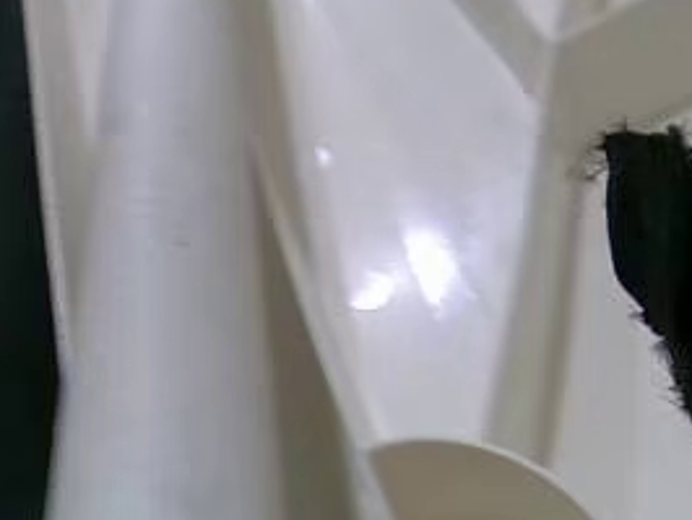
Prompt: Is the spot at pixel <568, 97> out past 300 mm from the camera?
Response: No.

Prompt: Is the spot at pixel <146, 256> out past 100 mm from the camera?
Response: Yes.

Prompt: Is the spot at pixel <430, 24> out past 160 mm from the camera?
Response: Yes.

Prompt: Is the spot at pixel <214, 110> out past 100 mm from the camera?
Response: Yes.

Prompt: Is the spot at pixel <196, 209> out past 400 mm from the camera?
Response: No.

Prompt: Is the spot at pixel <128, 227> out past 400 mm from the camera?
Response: No.

